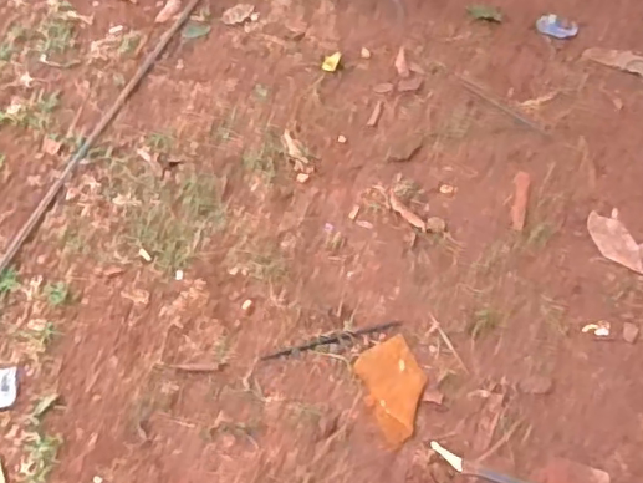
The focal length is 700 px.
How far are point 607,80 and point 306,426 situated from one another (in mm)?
810

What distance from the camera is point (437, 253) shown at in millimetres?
1016

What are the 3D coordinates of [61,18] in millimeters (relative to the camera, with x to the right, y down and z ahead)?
(-470, -404, 1303)

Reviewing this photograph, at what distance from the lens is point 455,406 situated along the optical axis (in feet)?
2.927

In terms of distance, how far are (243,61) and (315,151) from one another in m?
0.243

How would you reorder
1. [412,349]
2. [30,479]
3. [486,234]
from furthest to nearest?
[486,234] > [412,349] > [30,479]

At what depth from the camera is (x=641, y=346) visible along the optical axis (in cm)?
93.3

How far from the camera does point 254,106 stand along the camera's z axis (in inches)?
46.61

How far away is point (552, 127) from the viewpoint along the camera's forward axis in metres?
1.158

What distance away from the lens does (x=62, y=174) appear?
1.092m

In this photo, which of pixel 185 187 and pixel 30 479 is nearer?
pixel 30 479

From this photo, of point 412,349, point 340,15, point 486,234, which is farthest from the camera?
point 340,15

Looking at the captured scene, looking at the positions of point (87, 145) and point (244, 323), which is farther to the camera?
point (87, 145)

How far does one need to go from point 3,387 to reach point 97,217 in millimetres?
271

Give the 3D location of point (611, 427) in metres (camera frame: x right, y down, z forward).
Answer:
(0.367, 0.236, 0.873)

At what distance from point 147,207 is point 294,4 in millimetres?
519

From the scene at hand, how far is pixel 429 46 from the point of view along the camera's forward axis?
126.5cm

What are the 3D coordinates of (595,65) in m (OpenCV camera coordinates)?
(0.496, -0.319, 1.250)

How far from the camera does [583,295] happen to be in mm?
985

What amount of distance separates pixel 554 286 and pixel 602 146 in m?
0.292

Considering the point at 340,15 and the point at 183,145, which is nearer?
the point at 183,145

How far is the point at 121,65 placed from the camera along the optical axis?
4.045 feet

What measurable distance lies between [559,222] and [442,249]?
0.619 ft
